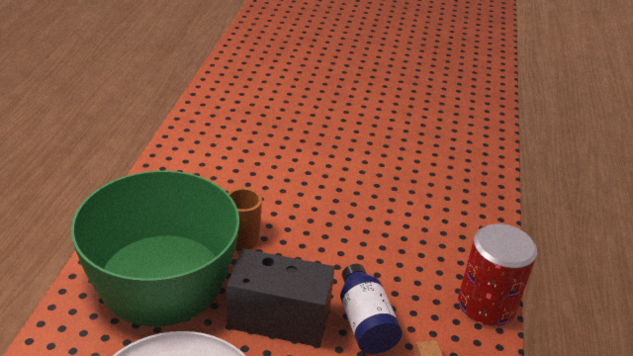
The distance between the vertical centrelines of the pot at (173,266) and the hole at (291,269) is 7 inches.
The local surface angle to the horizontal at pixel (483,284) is 90°.
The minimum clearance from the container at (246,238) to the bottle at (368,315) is 5 inches.
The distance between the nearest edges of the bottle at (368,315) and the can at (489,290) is 4 inches.
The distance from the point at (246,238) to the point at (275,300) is 6 inches.
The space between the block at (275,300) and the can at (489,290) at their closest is 6 inches.
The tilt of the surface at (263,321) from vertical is 0°.
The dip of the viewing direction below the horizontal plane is 38°.
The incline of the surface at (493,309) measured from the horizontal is 90°.
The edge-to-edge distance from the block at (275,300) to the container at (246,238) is 3 inches.
